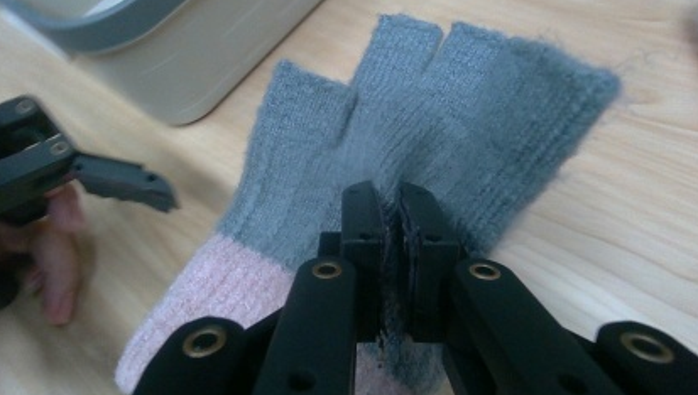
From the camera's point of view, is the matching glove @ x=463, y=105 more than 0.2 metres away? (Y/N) N
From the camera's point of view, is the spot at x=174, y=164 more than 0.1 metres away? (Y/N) Y
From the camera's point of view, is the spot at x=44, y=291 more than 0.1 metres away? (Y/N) Y
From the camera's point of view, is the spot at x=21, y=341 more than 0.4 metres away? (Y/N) N
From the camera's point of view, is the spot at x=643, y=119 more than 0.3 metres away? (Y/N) N
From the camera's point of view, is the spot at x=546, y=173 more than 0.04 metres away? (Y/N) Y
